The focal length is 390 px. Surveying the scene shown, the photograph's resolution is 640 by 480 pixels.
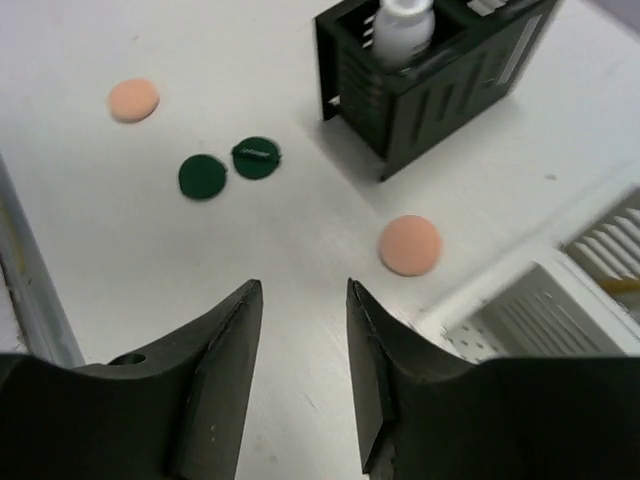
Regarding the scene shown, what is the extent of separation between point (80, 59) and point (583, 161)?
611mm

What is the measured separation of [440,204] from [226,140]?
0.799 ft

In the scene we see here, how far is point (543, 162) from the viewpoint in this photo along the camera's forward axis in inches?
15.99

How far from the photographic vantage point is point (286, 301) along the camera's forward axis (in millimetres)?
369

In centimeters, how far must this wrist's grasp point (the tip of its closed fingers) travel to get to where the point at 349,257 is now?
23.4

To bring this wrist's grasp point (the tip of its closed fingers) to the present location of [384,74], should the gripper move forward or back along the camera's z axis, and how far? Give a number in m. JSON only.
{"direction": "forward", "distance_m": 0.146}

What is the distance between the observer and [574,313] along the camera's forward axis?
0.758ft

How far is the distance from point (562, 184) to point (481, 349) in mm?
202

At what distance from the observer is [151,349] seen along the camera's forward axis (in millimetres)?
83

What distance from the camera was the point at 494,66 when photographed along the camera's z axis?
357 mm

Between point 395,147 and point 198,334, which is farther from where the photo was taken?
point 395,147

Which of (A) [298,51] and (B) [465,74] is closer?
(B) [465,74]

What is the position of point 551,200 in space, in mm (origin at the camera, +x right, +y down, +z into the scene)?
(232, -46, 390)

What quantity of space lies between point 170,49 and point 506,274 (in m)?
0.482

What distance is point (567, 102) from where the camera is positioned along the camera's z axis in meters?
0.432

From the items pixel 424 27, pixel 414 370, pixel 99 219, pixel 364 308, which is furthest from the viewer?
pixel 99 219

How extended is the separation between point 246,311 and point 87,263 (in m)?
0.349

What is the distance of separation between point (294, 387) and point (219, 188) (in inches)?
8.45

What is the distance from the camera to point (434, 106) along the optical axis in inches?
13.46

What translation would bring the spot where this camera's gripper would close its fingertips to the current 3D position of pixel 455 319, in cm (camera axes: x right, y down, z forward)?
(8.4, 2.6, 7.6)

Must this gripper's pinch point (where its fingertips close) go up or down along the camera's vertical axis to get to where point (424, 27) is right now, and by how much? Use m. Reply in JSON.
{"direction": "up", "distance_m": 0.180}

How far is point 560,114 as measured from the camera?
1.399 ft

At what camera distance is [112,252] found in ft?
1.306

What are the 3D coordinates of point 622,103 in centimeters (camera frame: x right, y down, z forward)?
(33.3, -15.7, 42.7)

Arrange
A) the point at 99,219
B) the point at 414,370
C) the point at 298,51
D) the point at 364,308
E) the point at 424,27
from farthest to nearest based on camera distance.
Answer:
the point at 298,51, the point at 99,219, the point at 424,27, the point at 364,308, the point at 414,370

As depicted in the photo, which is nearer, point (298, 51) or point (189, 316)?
point (189, 316)

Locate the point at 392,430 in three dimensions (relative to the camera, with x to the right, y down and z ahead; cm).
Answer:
(1.1, 2.9, 6.2)
